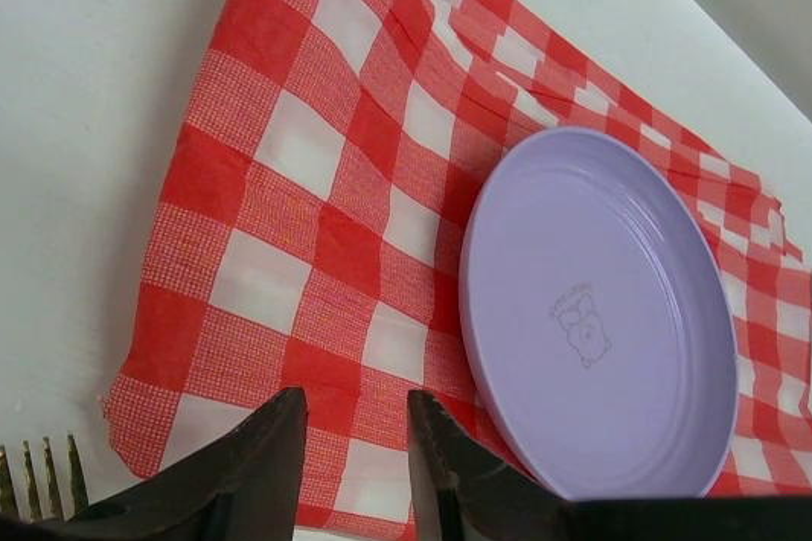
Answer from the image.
**Question:** After turning this image 90 degrees to the left, is the plate at [597, 314] in the top or bottom half?
**Answer:** top

**Question:** If the plate at [597, 314] were nudged away from the picture's centre line, which way would it travel, left or right?
**Answer:** right

